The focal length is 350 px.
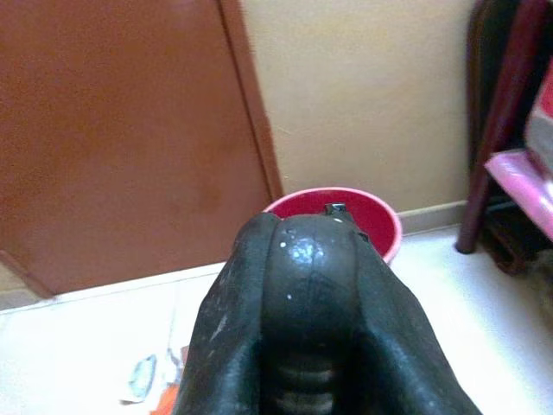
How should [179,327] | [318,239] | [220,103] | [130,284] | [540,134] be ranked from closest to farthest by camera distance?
[318,239] → [540,134] → [220,103] → [179,327] → [130,284]

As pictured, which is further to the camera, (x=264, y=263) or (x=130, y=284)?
(x=130, y=284)

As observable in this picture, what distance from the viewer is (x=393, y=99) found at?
0.753 metres

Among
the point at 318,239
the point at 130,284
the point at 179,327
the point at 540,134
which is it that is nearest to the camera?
the point at 318,239

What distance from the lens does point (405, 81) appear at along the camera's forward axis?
0.728 meters

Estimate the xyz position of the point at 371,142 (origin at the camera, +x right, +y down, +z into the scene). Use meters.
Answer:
(0.225, -0.140, 0.816)

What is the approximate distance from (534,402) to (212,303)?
82.9 centimetres

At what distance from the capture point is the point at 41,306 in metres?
1.048

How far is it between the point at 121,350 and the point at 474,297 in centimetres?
86.9

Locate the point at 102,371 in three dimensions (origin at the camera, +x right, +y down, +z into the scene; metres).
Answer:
(-0.422, 0.412, 0.848)

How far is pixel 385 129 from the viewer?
0.795 m

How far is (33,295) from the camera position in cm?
103.5

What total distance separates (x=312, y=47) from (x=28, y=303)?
1086 millimetres

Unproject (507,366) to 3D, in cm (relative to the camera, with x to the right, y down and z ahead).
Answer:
(46.6, 32.9, 69.8)

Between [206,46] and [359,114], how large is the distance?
34.9 centimetres

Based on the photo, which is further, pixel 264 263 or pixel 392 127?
pixel 392 127

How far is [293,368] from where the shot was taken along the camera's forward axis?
2.31 inches

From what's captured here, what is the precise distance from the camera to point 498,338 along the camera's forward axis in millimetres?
742

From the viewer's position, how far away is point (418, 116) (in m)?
0.782

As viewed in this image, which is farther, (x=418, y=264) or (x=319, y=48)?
(x=418, y=264)

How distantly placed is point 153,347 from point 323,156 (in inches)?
24.76

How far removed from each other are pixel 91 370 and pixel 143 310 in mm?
179

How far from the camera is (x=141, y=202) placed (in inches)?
34.31
